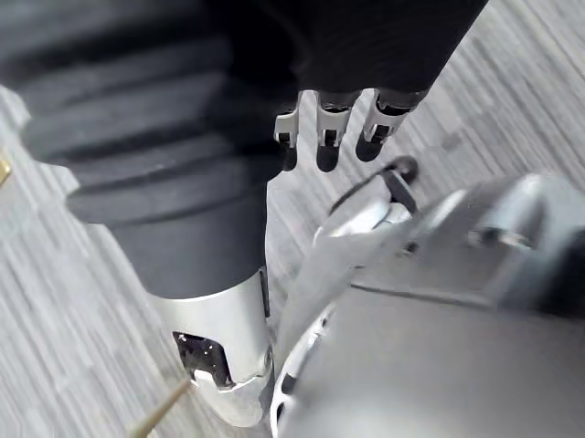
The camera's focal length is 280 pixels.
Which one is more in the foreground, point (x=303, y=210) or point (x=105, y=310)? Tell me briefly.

That would be point (x=303, y=210).

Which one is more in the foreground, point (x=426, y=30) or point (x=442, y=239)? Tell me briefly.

That would be point (x=426, y=30).

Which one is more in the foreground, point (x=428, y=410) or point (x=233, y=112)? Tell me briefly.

That would be point (x=233, y=112).

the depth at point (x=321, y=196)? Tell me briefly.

Roughly 54.6 cm from the viewpoint.

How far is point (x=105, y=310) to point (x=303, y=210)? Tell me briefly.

54.1 cm

